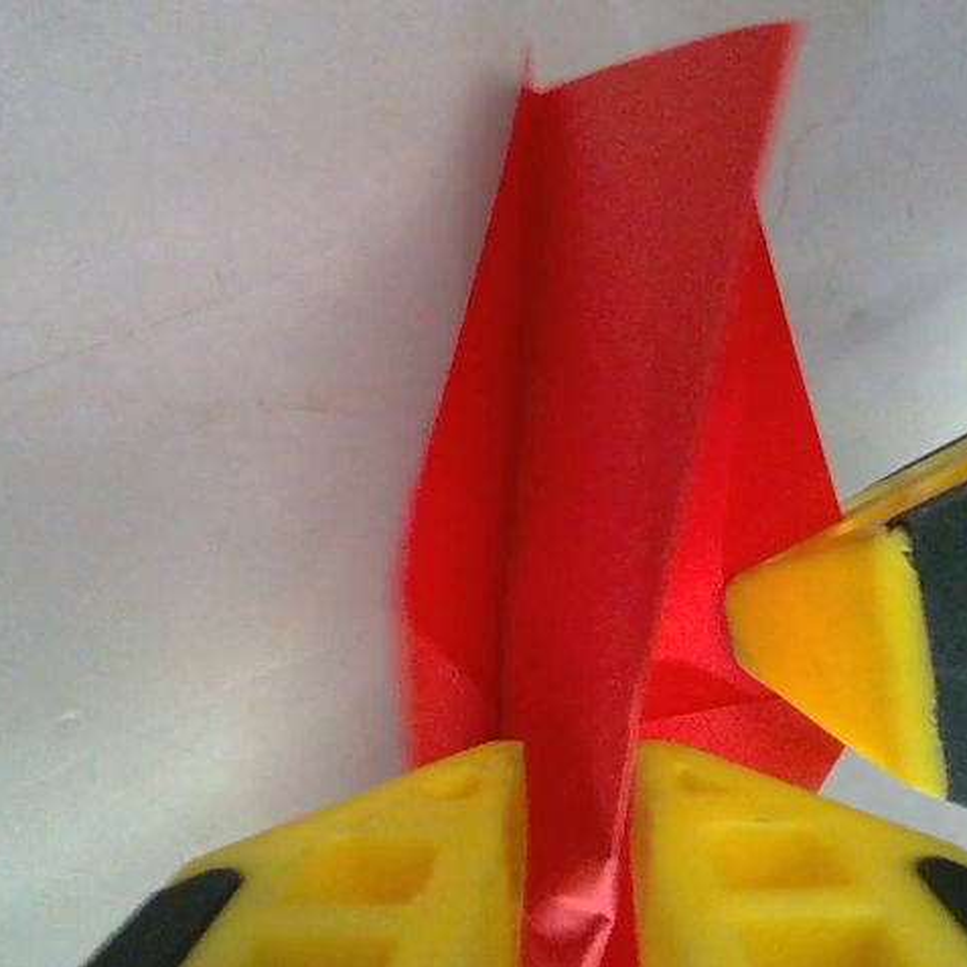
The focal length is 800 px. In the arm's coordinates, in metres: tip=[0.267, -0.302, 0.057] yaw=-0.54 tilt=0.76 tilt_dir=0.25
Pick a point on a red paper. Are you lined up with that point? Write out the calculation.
Red paper: pixel (625, 451)
Going straight down, the gripper lands at: (578, 782)
Error right in the image ≈ 0.007 m
Error up in the image ≈ 0.039 m
Image right, in the arm's axes = (cos(yaw), sin(yaw)) = (cos(-0.54), sin(-0.54)) = (0.858, -0.514)
Image up, in the arm's axes = (-sin(yaw), cos(yaw)) = (0.514, 0.858)
Move = error right × image right + error up × image up = 0.007 × (0.858, -0.514) + 0.039 × (0.514, 0.858) = (0.026, 0.030) m
Target = tip + move = (0.267, -0.302) + (0.026, 0.030) = (0.293, -0.272) m
Distance to move = √(0.026² + 0.030²) = 0.040 m
Lined up (within 0.02 m)? 0.040 ≥ 0.02, so no
